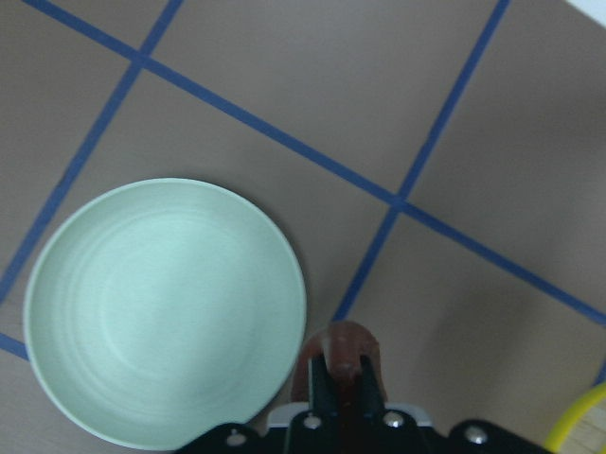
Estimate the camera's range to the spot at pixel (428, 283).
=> 37.5 cm
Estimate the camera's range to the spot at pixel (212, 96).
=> 35.5 cm
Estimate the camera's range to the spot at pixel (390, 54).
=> 37.6 cm
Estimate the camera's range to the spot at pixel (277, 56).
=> 36.3 cm
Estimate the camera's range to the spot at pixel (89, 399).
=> 32.4 cm
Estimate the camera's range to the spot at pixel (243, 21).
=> 36.0 cm
